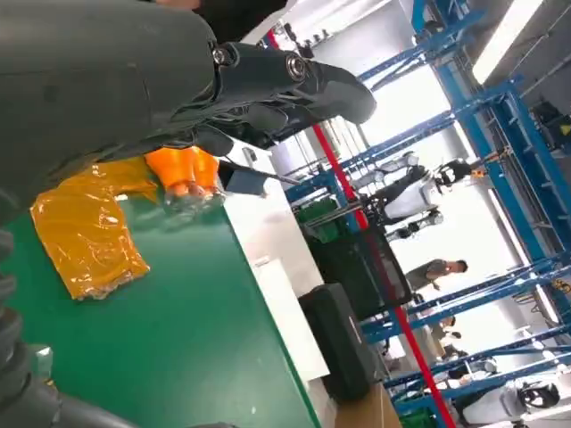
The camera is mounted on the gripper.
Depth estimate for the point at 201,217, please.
71.5 cm
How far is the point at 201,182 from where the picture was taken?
63.8 cm
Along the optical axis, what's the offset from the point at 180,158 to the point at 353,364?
31.1 cm
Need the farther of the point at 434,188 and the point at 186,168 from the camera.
The point at 434,188
